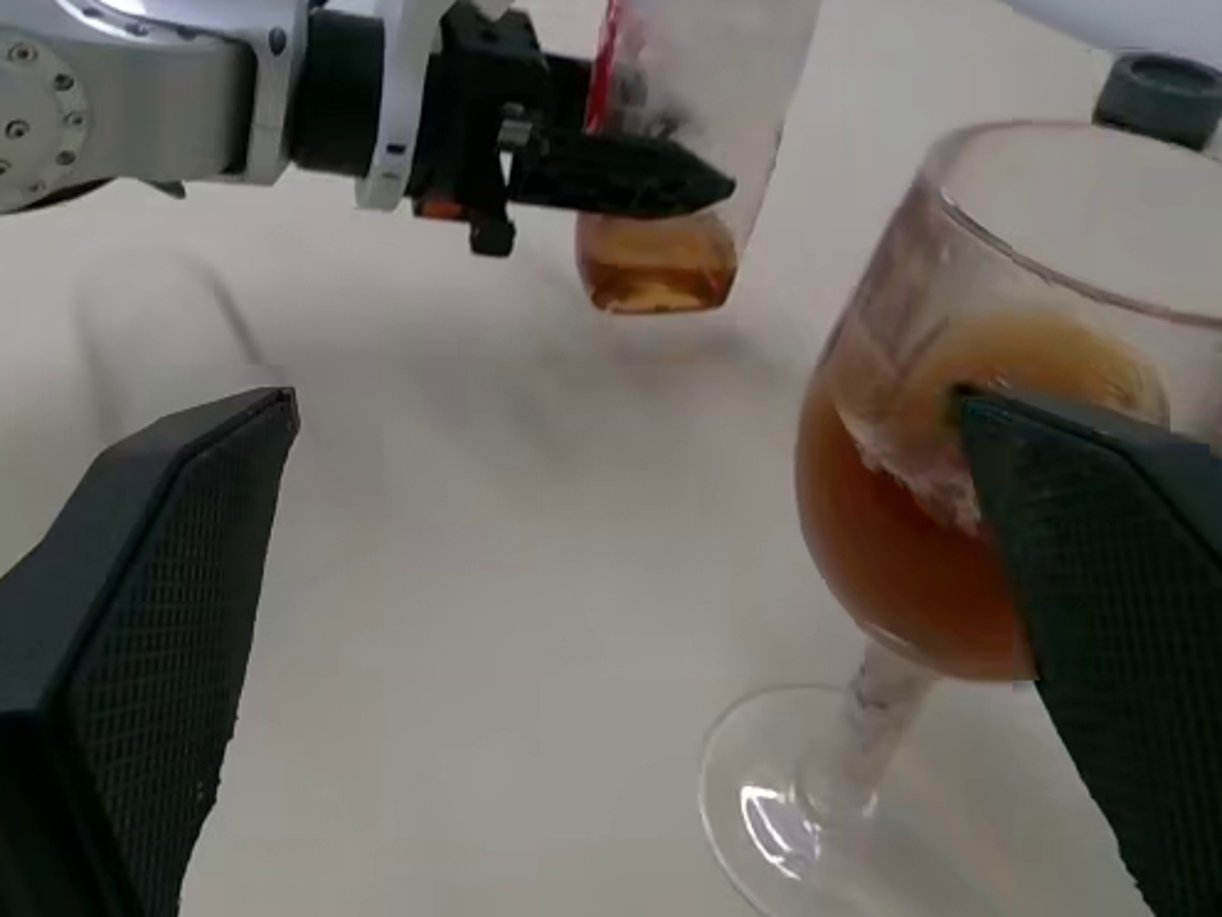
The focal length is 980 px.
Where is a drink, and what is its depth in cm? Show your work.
Pixel: (668, 264)
Edge pixels: (580, 264), (735, 261)
Span in pixels = sqrt((735 - 580)**2 + (264 - 261)**2) = 155 px
Actual span ~ 5.9 cm
Depth = focal length * actual span / span in pixels = 980 * 5.9 / 155 = 37.3 cm
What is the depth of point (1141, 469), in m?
0.075
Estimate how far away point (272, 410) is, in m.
0.096
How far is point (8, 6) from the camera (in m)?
0.241
